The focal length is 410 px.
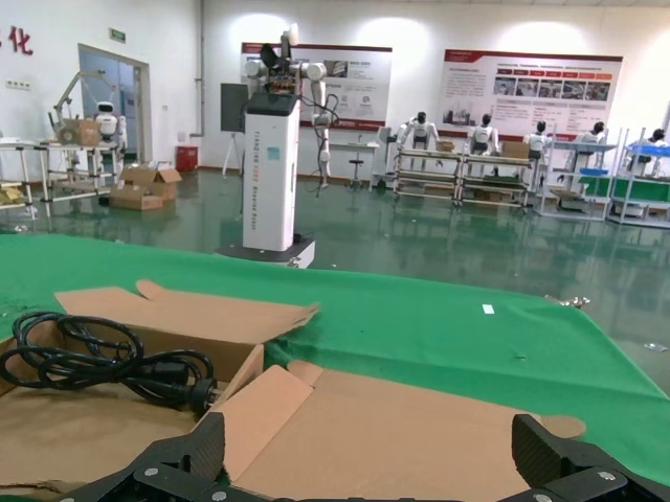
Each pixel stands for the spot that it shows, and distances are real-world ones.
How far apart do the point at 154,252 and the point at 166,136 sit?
6494mm

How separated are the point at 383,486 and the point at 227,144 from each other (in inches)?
282.34

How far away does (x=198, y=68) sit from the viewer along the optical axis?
6879 mm

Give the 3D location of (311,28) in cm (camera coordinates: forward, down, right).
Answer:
(623.7, -344.5, -39.5)

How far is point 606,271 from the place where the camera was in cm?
357.0

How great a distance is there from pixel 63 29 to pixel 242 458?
636.4 centimetres

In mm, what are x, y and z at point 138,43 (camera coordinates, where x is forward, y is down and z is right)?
(5877, -3047, -2875)

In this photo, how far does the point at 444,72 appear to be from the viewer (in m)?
6.093

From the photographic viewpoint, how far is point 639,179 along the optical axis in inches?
199.01

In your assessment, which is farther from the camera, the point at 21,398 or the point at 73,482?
the point at 21,398

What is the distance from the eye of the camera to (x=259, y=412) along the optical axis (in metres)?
0.361

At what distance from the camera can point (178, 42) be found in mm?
6461

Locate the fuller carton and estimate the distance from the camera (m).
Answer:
[419,440], 0.377 m

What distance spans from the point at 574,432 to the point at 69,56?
6.472 meters

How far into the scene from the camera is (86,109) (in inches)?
213.47

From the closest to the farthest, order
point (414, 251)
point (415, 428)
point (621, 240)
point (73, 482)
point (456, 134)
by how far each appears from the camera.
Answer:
1. point (73, 482)
2. point (415, 428)
3. point (414, 251)
4. point (621, 240)
5. point (456, 134)

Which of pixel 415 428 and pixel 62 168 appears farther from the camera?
pixel 62 168

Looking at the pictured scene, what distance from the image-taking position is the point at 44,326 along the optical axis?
45.2 cm
